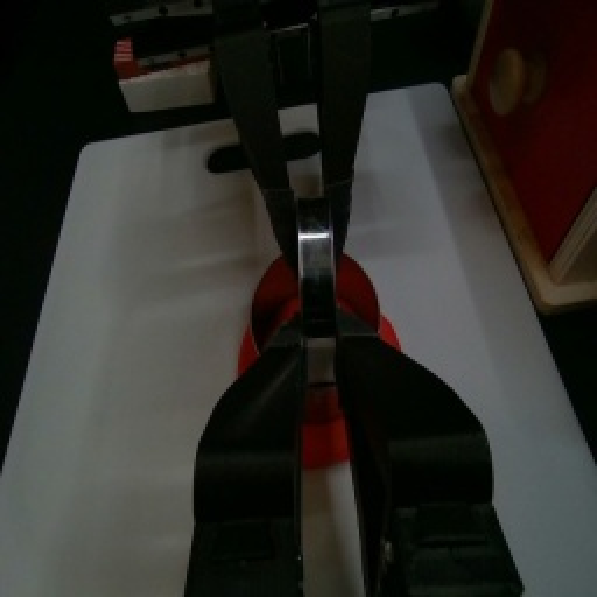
Of the two, the spot at (525,117) and the spot at (388,50), the one nearest the camera is the spot at (525,117).
The depth of the spot at (204,455) is 7.2 centimeters.
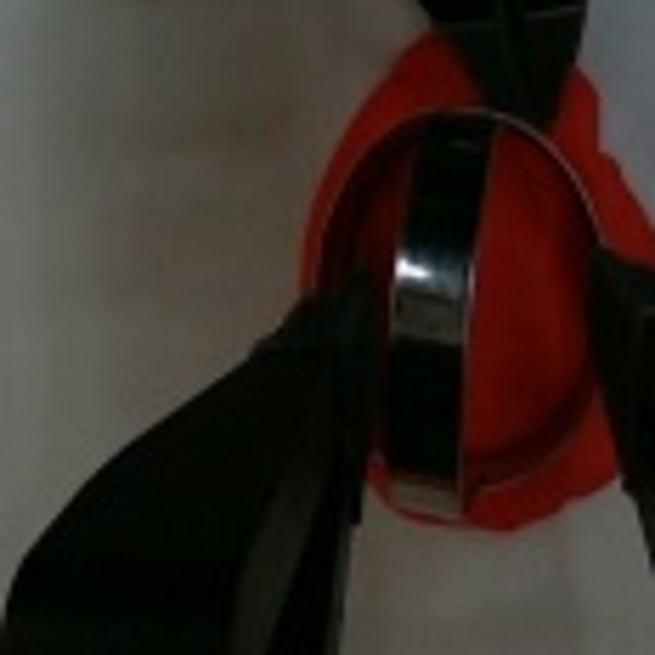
Of the two, the spot at (273,443) and the spot at (335,25), the one nearest the camera is the spot at (273,443).
The depth of the spot at (392,595) is 21.5 centimeters.
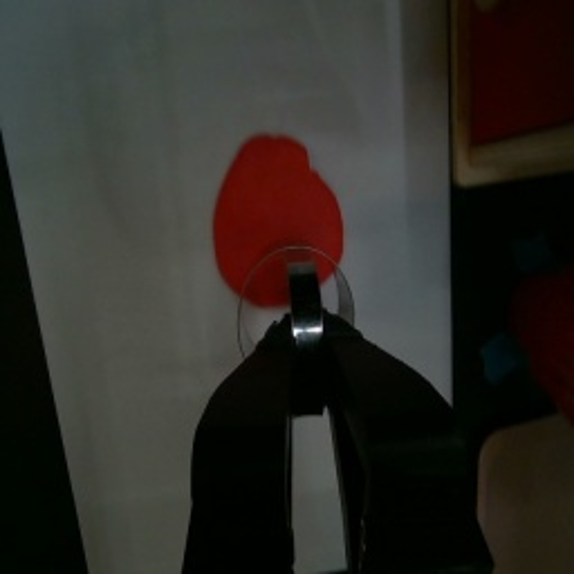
The depth of the spot at (169,173) is 22.2 centimeters.
